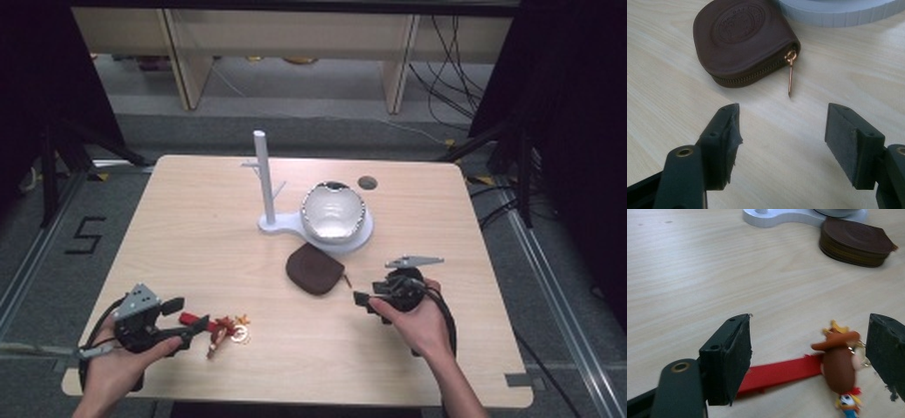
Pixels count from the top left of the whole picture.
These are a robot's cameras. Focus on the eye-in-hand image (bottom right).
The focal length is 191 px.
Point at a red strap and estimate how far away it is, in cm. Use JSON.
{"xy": [783, 372], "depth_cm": 15.2}
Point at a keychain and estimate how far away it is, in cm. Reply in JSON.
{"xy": [840, 367], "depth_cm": 13.6}
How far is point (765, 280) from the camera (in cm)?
22.3
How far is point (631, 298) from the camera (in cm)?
17.5
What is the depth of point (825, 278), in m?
0.245
